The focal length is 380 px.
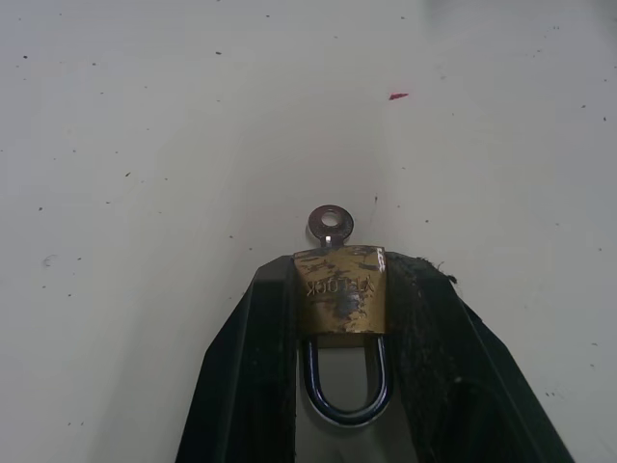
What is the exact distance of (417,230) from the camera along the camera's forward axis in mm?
108

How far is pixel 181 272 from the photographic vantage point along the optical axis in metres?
0.106

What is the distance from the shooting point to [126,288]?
10.5cm

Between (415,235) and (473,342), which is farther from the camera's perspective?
(415,235)

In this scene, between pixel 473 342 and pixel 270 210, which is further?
pixel 270 210

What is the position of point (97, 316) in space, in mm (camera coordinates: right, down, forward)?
(-57, 23, 102)

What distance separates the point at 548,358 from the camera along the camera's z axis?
3.52 inches

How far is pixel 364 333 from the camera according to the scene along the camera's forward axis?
0.085 metres

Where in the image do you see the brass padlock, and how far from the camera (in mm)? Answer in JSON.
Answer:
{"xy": [338, 299], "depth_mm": 89}

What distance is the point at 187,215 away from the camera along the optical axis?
11.5 centimetres

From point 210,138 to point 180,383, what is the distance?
0.258 feet

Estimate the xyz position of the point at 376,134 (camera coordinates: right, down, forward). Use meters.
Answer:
(0.022, -0.033, 0.125)

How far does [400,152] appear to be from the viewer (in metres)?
0.121

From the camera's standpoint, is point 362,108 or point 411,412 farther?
point 362,108

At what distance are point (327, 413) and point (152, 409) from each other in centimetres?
4.2

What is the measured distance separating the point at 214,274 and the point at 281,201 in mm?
30

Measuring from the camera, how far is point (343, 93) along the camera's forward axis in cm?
13.5

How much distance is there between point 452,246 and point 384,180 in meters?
0.028
